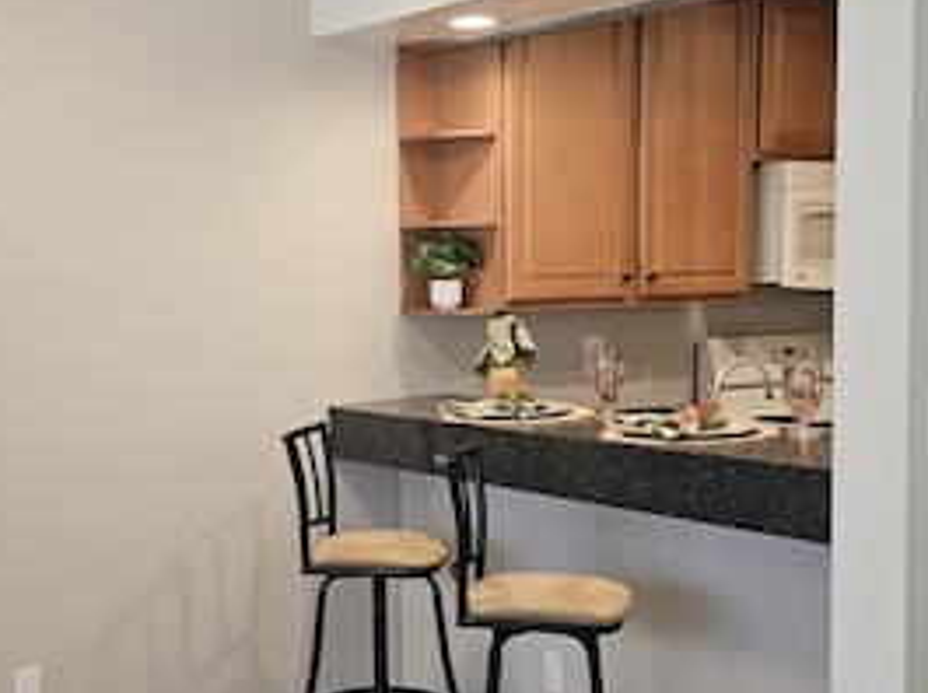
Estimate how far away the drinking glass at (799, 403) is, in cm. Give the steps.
Edges: (810, 359), (798, 445)
Actual size ~ 20.0 cm
Size in the image = sqrt((810 - 798)**2 + (445 - 359)**2) = 87 px
Focal length ~ 1610 px
Depth = focal length * actual size / size in the image = 1610 * 20.0 / 87 = 370.1 cm
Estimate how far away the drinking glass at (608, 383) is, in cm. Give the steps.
Edges: (606, 347), (606, 420)
Actual size ~ 19.5 cm
Size in the image = 420 - 347 = 73 px
Depth = focal length * actual size / size in the image = 1610 * 19.5 / 73 = 430.1 cm
